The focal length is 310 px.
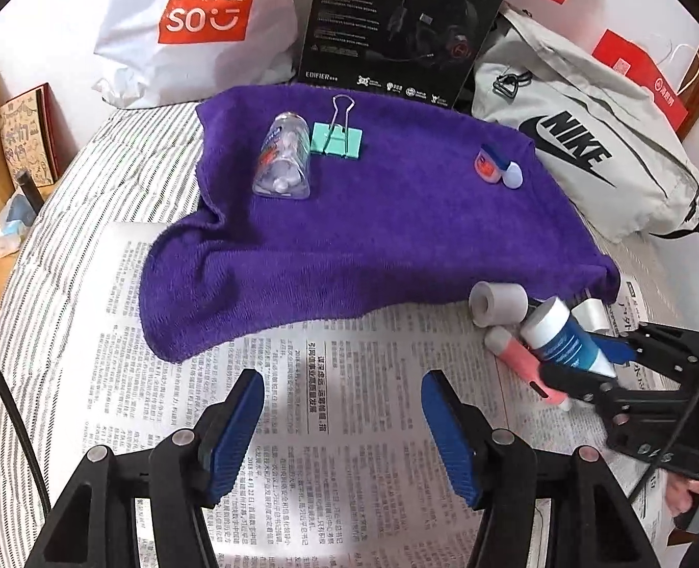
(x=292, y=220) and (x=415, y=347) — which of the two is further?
(x=292, y=220)

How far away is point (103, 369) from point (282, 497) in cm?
11.7

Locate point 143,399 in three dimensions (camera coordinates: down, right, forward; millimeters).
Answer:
(58, -106, 127)

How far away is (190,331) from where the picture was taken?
14.0cm

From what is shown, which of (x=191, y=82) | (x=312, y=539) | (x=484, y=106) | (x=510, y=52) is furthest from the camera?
(x=484, y=106)

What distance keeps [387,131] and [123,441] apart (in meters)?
0.328

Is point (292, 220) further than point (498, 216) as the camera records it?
No

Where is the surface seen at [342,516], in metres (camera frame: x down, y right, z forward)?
(0.110, -0.003, 0.119)

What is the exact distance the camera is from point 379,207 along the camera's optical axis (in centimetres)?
22.8

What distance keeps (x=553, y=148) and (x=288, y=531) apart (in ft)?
1.473

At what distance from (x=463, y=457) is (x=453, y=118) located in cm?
33.0

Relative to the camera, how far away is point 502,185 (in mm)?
291

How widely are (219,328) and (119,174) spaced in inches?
7.23

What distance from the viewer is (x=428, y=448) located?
0.484 ft

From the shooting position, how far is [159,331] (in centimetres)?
13.0

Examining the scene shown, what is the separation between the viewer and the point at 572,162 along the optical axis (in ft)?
0.975

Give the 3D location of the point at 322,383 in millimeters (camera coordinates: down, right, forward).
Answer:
(52, -14, 157)

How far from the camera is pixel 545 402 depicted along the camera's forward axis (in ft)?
0.579

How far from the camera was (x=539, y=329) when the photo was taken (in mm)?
163

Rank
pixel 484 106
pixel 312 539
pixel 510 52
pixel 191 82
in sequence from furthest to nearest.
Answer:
pixel 484 106, pixel 510 52, pixel 191 82, pixel 312 539

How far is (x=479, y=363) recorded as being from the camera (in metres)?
0.182

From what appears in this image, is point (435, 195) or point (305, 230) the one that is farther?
point (435, 195)

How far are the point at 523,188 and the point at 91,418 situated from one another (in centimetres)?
42.0
